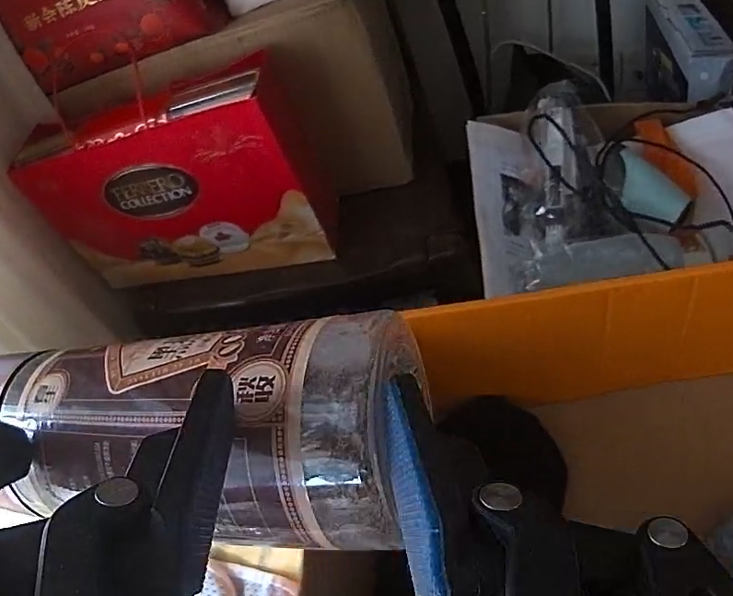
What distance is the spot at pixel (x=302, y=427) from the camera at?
12.0 centimeters

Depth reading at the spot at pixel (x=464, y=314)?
25.1 centimeters

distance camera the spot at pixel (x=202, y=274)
68.6 centimeters

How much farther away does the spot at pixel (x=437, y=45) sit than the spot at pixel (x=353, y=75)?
25.1 centimeters

